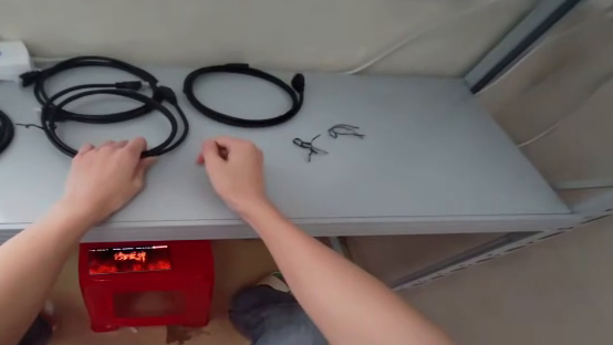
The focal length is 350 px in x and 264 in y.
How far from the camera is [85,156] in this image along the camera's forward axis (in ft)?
1.208

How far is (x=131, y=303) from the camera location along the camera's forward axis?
851 mm

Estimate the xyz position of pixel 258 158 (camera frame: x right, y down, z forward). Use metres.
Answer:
(-0.052, -0.022, 0.415)

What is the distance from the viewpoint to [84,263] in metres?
0.557

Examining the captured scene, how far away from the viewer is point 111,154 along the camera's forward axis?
1.197 feet

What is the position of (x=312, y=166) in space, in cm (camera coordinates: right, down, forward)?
(0.7, -0.9, 52.5)

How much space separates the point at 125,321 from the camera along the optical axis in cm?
73.6

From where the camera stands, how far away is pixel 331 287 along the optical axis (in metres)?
0.266

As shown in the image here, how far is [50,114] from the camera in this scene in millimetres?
424

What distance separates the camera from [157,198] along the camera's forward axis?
1.326 ft

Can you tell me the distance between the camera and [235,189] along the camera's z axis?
37.9cm
